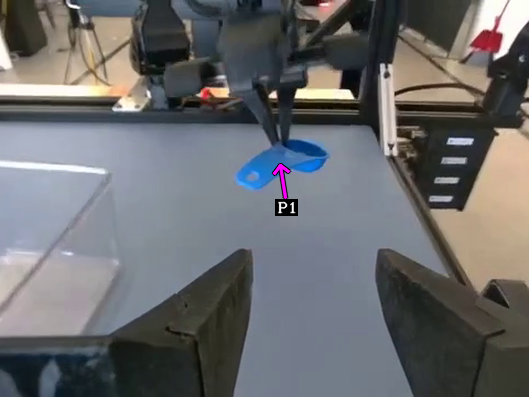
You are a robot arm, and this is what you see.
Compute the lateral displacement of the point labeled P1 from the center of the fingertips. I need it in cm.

1.4 cm left.

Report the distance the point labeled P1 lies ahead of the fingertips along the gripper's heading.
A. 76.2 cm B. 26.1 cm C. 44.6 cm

B

